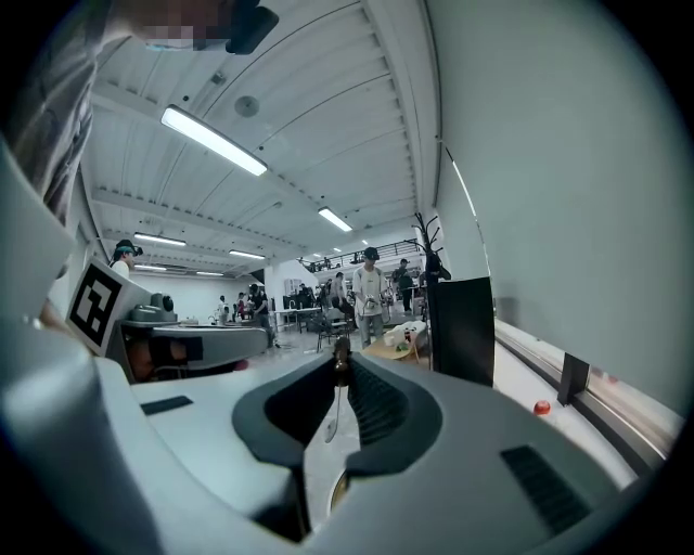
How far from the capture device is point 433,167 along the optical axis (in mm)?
1827

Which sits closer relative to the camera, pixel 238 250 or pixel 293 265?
pixel 238 250

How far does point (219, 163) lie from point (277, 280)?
3.455 metres

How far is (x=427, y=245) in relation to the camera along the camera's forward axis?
1.394 m

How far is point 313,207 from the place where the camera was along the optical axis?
285.9cm

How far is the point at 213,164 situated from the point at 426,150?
2654 millimetres

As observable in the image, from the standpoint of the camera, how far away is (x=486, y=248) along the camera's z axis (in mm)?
1127

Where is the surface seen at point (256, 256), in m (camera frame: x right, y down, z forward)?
(-2.711, -0.589, 4.486)

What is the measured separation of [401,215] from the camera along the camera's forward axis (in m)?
3.785

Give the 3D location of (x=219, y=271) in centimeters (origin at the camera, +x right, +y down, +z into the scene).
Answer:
(-427.8, -15.5, 466.2)

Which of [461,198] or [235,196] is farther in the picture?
[235,196]

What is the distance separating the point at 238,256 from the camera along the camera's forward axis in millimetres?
4564

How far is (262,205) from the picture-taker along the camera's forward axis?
2655 mm

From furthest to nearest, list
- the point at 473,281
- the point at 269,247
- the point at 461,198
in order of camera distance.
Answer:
1. the point at 269,247
2. the point at 461,198
3. the point at 473,281

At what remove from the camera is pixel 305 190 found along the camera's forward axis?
2.471 metres

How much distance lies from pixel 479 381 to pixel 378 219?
3.781m

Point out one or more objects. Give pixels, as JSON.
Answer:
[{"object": "spoon", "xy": [332, 429]}]

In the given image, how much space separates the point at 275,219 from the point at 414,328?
3.409 metres
